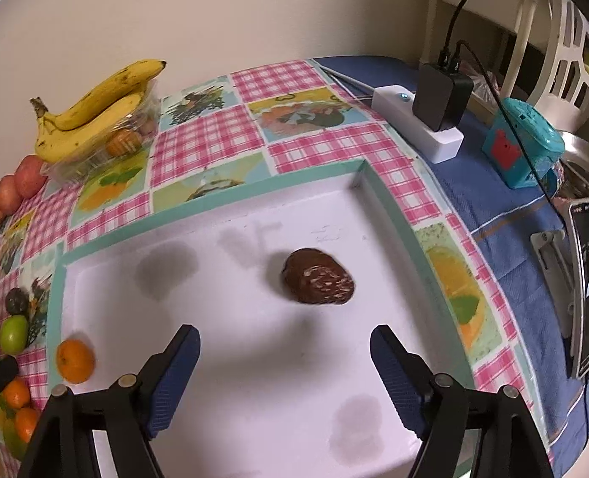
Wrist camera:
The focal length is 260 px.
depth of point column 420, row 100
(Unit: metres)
Its depth is about 0.21 metres.
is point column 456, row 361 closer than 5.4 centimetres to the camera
no
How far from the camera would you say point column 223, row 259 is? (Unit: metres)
Maybe 0.19 metres.
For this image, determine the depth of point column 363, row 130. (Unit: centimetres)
Its depth is about 24 centimetres.
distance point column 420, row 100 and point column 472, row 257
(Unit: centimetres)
It's about 16 centimetres.
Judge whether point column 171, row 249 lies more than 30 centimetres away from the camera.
no
